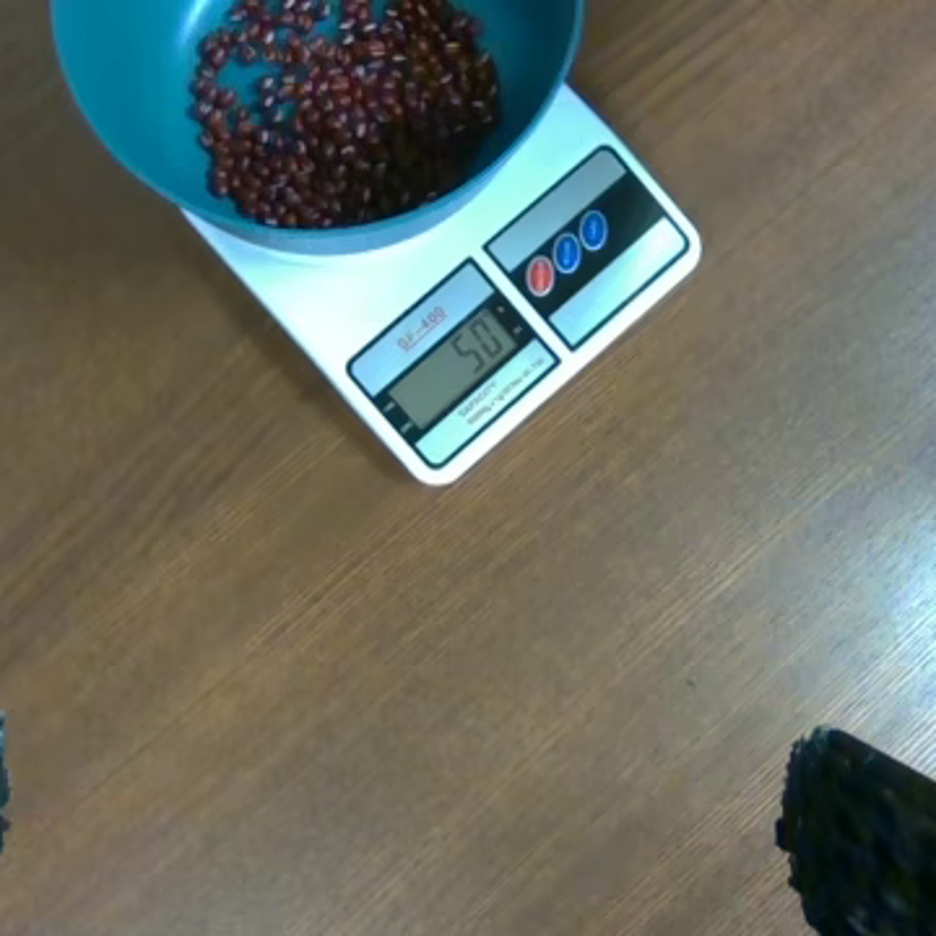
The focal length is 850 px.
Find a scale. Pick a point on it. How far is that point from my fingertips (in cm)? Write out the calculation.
Where the fingertips would meet: at (401, 767), depth ≈ 9.5 cm
Scale: at (451, 323), depth ≈ 33.5 cm
Forward = object depth − fingertip depth = 33.5 − 9.5 = 24.0 cm
Right of the fingertips ≈ 1.7 cm
Down from the fingertips ≈ -9.1 cm
Distance = √(forward² + right² + down²) = √(24.0² + 1.7² + (-9.1)²) = 25.7 cm
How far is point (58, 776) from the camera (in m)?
0.336
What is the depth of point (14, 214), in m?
0.364
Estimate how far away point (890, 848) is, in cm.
8.0
